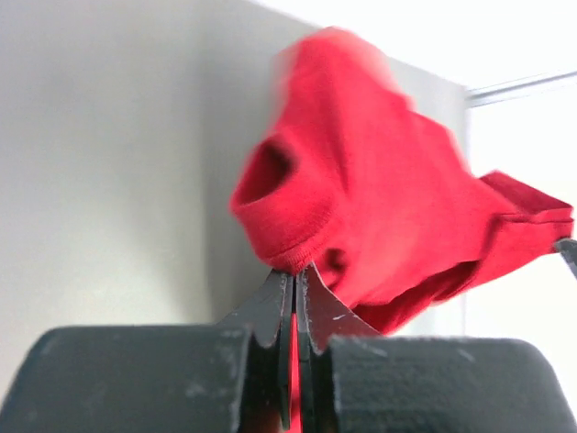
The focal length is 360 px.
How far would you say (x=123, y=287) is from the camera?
1.019ft

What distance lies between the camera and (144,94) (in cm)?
31.3

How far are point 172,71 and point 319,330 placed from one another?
0.317 m

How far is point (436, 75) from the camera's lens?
58.4 centimetres

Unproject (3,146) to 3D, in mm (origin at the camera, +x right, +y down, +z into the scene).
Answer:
(-206, -51, 258)

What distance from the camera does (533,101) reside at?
65.7 cm

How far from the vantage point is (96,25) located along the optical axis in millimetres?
289

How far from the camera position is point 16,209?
0.867 ft

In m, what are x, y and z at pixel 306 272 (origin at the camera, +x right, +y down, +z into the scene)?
(0.006, 0.019, 0.120)

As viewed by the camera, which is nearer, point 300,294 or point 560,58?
point 300,294

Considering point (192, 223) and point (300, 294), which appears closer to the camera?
point (300, 294)

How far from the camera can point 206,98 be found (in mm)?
347

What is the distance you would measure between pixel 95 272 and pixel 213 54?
22.7 centimetres

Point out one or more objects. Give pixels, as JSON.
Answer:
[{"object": "red shirt", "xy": [389, 199]}]

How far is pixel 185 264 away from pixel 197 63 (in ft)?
0.629

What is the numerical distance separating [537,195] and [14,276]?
0.439 metres

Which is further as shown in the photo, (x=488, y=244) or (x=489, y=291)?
(x=489, y=291)

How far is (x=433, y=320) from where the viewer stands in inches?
24.31
